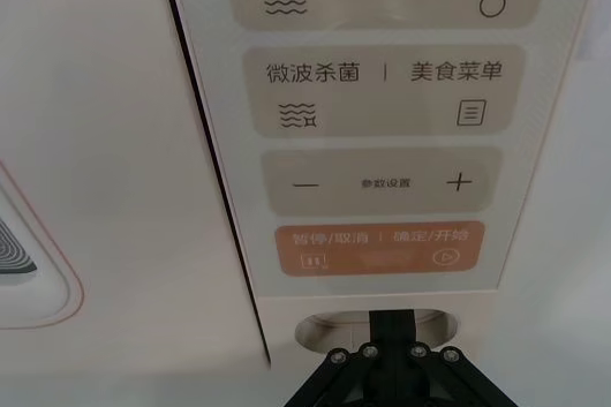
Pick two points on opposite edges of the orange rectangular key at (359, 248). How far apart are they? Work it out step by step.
Actual size ≈ 5.8 cm
Edge pixels: (278, 251), (481, 246)
Apparent size = √((481 - 278)² + (251 - 246)²) = 203 px
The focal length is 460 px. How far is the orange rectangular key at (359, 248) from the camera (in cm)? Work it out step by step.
Depth = focal length × actual size / apparent size = 460 × 5.8 / 203 = 13.1 cm
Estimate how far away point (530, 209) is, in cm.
26.4
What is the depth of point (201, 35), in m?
0.087
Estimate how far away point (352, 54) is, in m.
0.091
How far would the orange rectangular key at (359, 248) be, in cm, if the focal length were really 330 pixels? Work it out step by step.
Depth = focal length × actual size / apparent size = 330 × 5.8 / 203 = 9.4 cm
